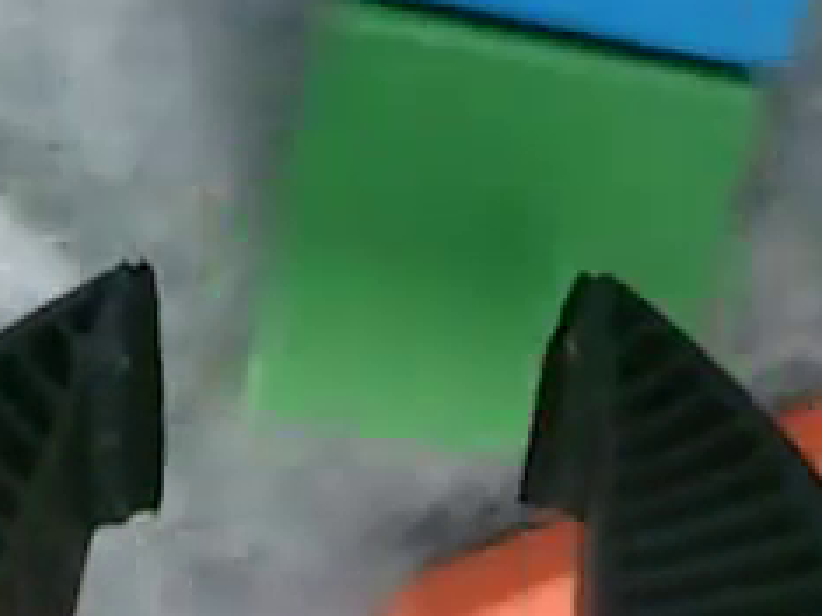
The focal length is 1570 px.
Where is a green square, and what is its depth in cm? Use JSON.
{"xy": [477, 162], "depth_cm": 12.7}
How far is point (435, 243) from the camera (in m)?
0.129
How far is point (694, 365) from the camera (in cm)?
11.0
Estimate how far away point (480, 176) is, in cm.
12.8
